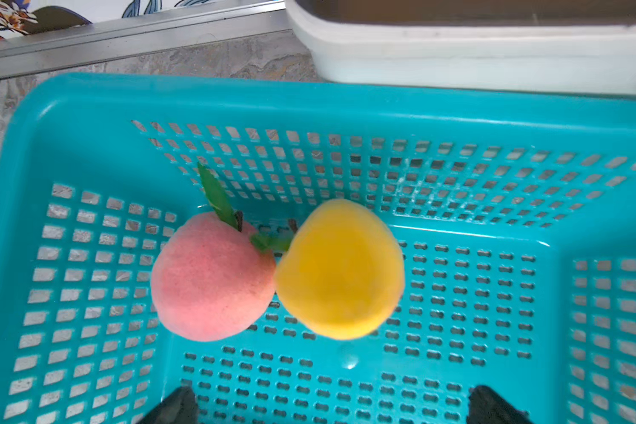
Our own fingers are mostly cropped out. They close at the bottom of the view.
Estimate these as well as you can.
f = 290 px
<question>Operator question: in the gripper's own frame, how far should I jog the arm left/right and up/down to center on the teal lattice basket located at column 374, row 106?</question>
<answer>Shift 17 mm to the right and 81 mm up.</answer>
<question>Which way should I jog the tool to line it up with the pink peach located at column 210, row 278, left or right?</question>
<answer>I'd say left.</answer>
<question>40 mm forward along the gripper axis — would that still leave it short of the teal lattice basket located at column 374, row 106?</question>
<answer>yes</answer>
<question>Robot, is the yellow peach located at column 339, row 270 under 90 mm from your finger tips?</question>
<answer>yes</answer>
